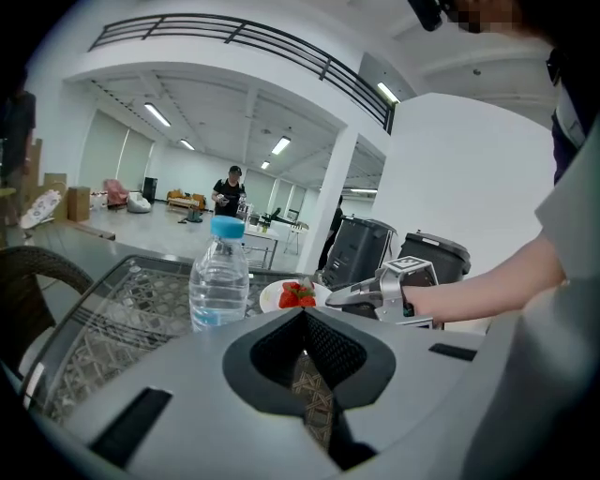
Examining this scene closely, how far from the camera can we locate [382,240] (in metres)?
1.375

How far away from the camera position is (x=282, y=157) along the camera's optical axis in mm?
3986

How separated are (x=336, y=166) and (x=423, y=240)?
142.0cm

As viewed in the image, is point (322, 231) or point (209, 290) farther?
point (322, 231)

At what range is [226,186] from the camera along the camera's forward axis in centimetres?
192.3

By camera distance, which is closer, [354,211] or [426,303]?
[426,303]

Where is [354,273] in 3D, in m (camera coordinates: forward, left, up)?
(1.430, -0.572, -0.365)

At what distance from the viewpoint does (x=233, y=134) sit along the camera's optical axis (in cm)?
291.7

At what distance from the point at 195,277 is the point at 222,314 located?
4.3 centimetres

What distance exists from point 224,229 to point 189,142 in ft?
19.266

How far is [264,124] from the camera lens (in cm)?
236.8

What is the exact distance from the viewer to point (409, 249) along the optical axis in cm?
96.1

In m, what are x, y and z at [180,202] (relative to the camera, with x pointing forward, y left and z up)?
(3.785, 3.990, 1.229)

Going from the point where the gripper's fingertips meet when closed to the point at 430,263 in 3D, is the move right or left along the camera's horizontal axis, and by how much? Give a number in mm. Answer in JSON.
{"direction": "right", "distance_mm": 198}

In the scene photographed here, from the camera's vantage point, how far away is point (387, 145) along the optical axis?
1927mm

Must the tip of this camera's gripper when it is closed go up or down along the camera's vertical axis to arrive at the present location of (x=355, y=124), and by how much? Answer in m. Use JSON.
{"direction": "up", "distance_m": 1.690}

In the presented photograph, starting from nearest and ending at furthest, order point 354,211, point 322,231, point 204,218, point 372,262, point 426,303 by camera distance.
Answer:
point 426,303, point 372,262, point 322,231, point 204,218, point 354,211

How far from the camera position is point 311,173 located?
15.304ft

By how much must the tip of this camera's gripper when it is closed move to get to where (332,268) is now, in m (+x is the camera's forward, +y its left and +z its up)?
(1.555, -0.370, -0.304)

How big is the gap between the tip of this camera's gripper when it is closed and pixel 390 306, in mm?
120

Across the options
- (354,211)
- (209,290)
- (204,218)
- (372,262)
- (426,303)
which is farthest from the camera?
(354,211)

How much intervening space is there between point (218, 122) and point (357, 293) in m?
3.985

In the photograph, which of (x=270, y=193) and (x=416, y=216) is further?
(x=270, y=193)

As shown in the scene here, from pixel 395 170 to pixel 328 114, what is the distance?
4.257 feet

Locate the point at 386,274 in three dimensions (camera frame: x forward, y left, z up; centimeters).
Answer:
(19.6, -13.2, -5.5)

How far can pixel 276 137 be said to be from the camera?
2.848 metres

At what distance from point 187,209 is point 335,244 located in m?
5.092
